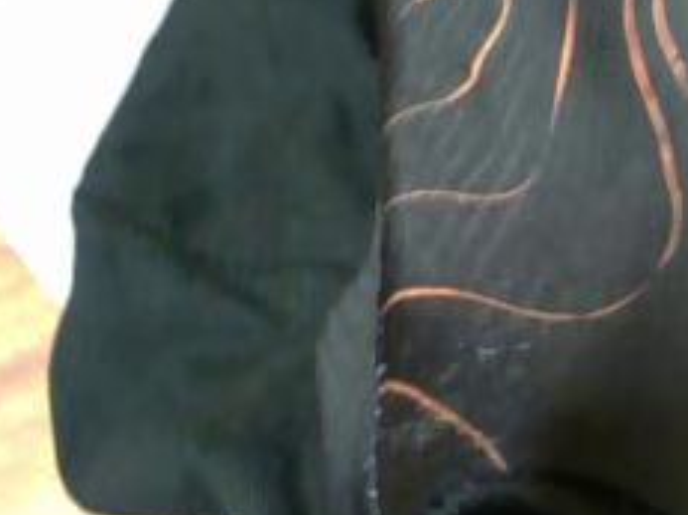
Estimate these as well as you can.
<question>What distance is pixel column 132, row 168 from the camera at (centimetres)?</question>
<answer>Looks like 19.9 centimetres.</answer>
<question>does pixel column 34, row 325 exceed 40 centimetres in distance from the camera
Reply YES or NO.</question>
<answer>NO</answer>
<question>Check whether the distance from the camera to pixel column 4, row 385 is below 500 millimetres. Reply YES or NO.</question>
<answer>YES</answer>
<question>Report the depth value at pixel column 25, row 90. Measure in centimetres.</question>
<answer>Somewhere near 22.8 centimetres.</answer>
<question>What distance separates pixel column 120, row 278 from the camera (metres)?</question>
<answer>About 0.192 metres.</answer>
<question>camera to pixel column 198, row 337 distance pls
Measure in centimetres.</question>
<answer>18.4 centimetres.</answer>
